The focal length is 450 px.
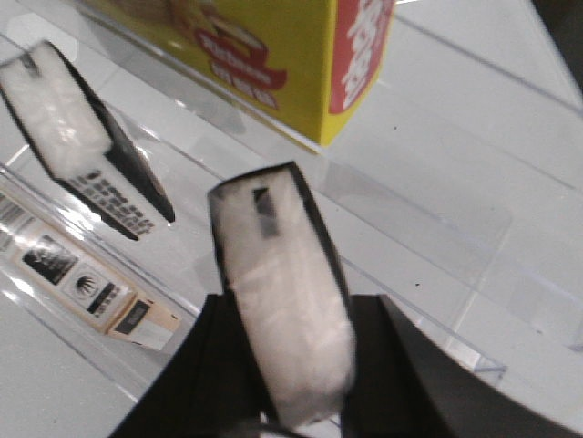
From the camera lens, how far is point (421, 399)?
0.257ft

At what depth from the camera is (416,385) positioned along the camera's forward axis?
0.08 meters

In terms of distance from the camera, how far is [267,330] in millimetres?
84

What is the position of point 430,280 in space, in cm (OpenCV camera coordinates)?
(9.1, 4.6, 28.9)

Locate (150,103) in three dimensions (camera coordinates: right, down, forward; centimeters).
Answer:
(-10.2, -7.7, 33.3)

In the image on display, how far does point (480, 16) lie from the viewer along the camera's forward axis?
0.36 m

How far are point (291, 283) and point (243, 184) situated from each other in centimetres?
2.3

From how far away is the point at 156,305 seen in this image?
0.22 metres

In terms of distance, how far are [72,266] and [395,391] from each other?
165 mm

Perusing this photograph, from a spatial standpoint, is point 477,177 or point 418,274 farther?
point 477,177

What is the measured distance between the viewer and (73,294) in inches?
7.79

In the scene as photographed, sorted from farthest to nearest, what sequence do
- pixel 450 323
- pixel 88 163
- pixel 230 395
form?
pixel 450 323 → pixel 88 163 → pixel 230 395

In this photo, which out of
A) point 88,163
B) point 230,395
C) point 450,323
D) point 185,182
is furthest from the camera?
point 185,182

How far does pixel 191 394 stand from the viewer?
0.08 meters

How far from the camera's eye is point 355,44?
0.12 meters

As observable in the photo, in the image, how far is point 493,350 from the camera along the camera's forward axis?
0.27 meters

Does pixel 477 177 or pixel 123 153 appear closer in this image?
pixel 123 153

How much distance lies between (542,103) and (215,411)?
348 millimetres

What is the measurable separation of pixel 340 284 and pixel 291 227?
0.01 metres

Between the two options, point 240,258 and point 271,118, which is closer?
point 240,258

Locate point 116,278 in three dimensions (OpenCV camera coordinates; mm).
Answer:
(-76, 31, 200)

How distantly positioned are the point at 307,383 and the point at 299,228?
0.095 feet

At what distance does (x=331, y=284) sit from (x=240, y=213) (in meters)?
0.02
